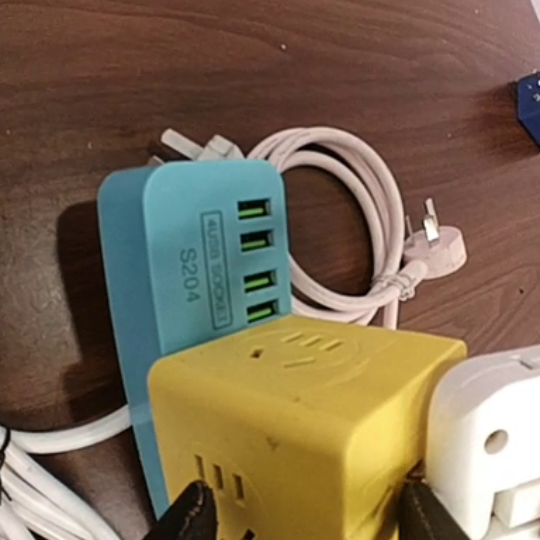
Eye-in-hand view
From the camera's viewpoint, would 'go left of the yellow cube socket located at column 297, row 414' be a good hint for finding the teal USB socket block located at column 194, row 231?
yes
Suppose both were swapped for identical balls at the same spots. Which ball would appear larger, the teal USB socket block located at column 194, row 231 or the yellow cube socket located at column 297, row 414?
the yellow cube socket
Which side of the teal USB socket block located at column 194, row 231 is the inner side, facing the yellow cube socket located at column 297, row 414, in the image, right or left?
right
